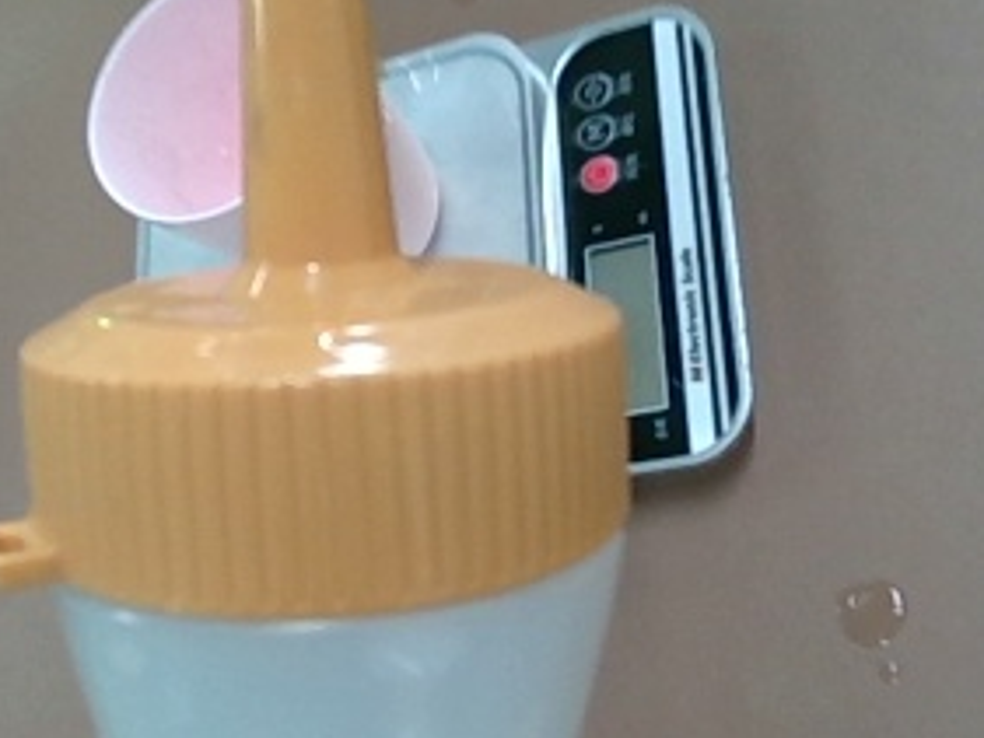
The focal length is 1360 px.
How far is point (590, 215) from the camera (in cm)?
40.7
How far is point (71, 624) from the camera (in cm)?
10.9
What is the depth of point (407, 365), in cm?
9.7
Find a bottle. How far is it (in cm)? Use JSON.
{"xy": [327, 466], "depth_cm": 9.6}
